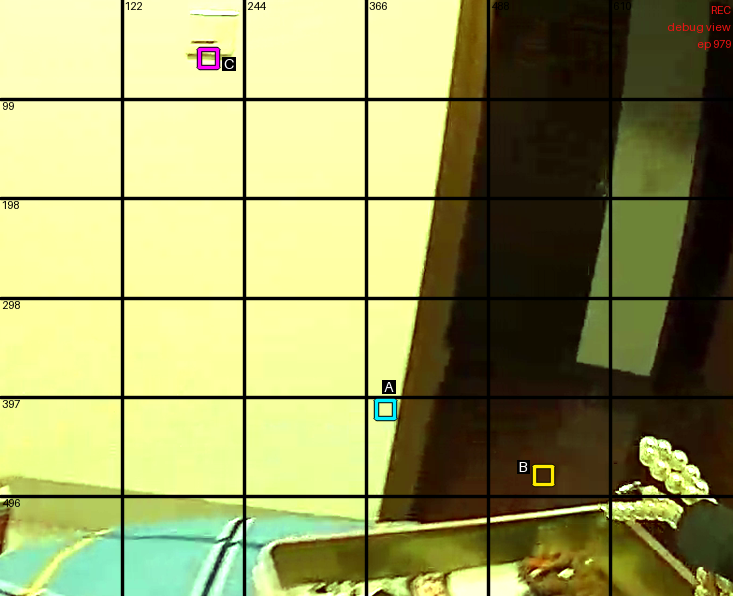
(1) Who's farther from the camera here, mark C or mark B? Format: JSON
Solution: {"value": "mark B"}
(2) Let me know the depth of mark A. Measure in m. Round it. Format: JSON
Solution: {"value_m": 1.3}
